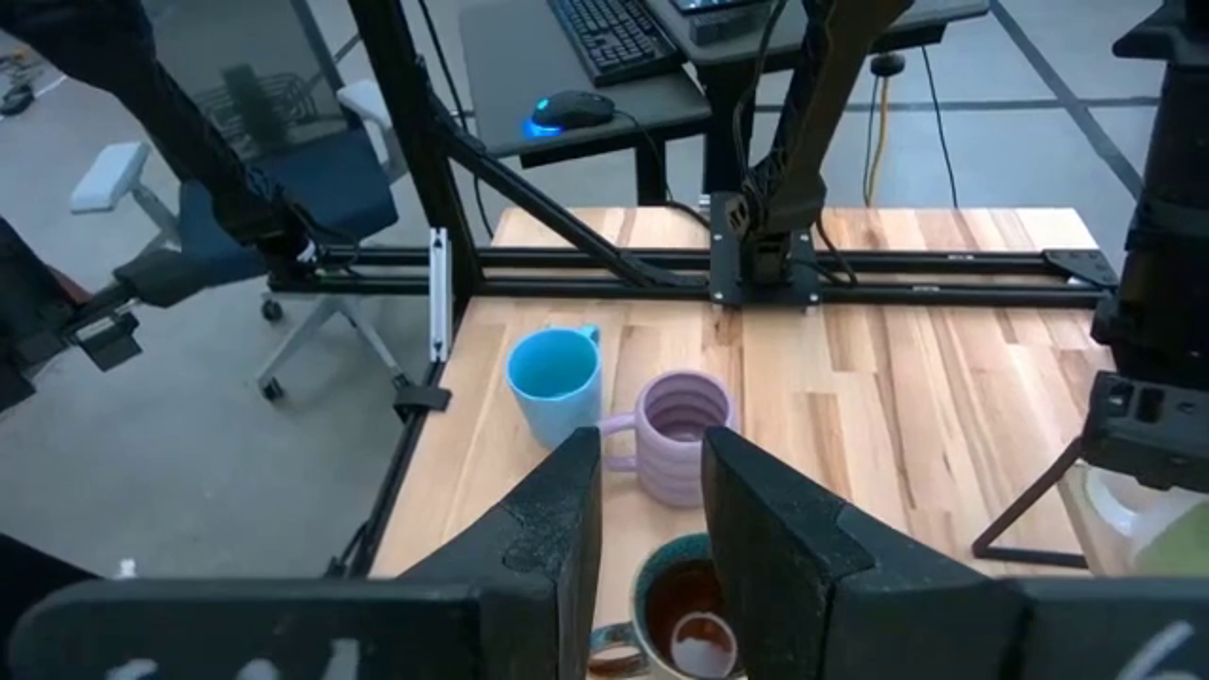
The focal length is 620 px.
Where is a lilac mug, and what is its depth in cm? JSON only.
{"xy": [686, 405], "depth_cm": 54.5}
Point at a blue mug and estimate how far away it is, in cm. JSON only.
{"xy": [556, 356], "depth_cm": 60.7}
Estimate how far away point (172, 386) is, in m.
1.85
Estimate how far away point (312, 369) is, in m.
1.85
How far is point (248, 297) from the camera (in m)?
2.10
